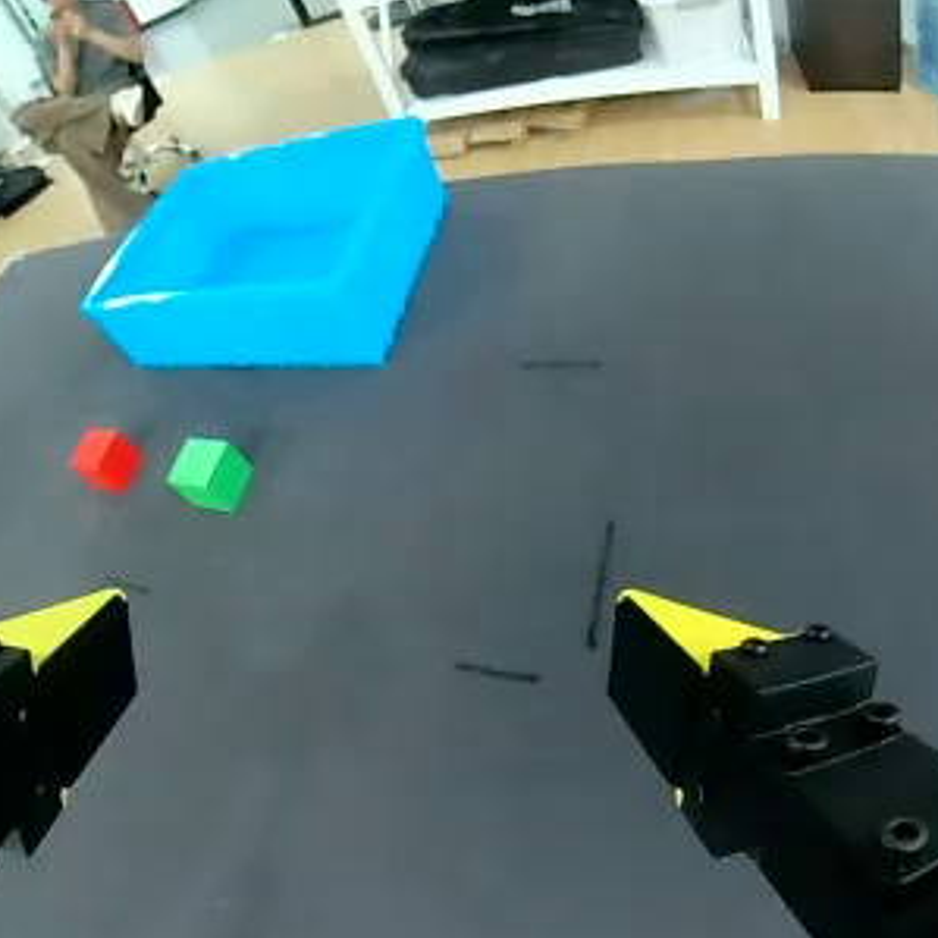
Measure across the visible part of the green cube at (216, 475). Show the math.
Physical size ≈ 4.3 cm
Endpoints: (180, 457), (247, 491)
Size in the image = √((247 − 180)² + (491 − 457)²) = 75 px
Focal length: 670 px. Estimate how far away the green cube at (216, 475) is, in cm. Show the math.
Distance from the camera = focal length × physical size ÷ size in the image = 670 × 4.3 ÷ 75 = 38.4 cm
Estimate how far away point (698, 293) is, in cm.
33.7
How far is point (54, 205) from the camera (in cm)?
326.2
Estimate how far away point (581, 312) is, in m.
0.362
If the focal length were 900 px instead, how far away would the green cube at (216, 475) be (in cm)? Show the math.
Distance from the camera = focal length × physical size ÷ size in the image = 900 × 4.3 ÷ 75 = 51.6 cm
